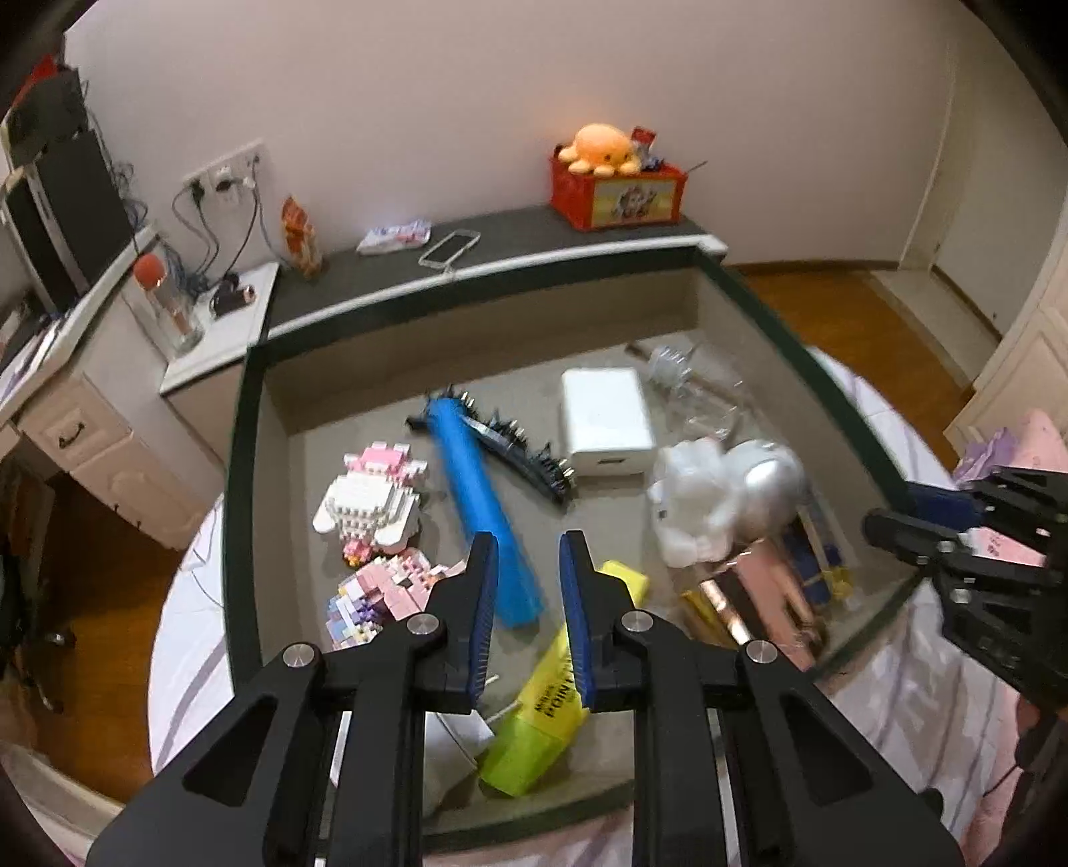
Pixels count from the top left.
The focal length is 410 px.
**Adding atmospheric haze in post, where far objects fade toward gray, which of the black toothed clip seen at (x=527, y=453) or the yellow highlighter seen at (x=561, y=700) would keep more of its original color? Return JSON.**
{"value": "the yellow highlighter"}

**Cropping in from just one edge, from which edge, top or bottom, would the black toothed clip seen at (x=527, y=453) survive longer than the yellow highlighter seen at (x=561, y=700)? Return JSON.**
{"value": "bottom"}

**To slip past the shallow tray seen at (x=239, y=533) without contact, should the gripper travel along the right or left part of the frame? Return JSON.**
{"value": "right"}

